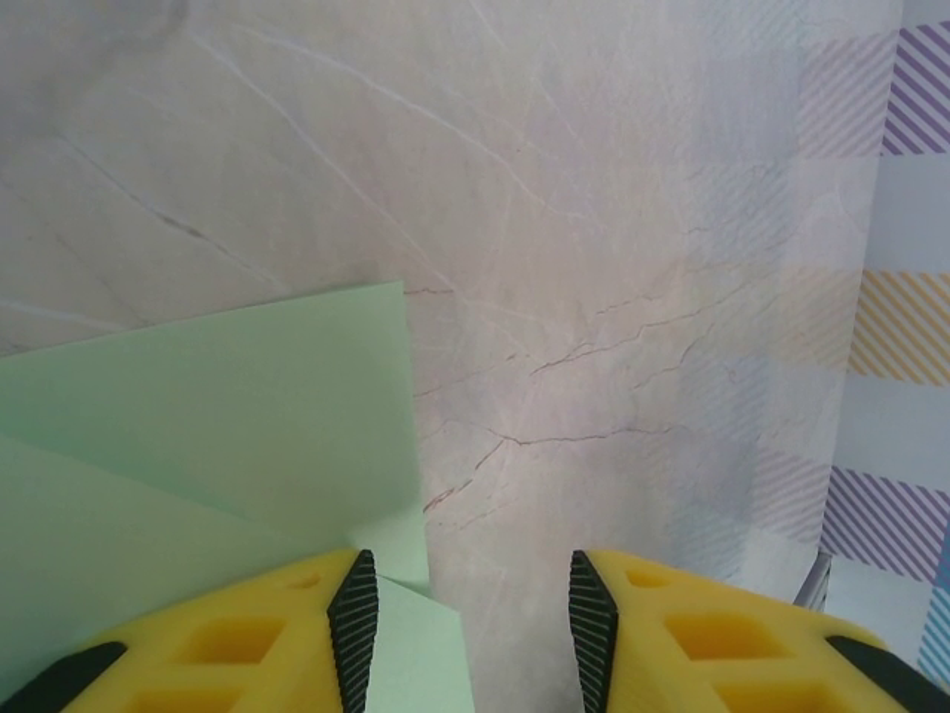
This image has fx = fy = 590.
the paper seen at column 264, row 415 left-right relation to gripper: left
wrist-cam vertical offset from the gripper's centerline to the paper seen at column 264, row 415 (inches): up by 1
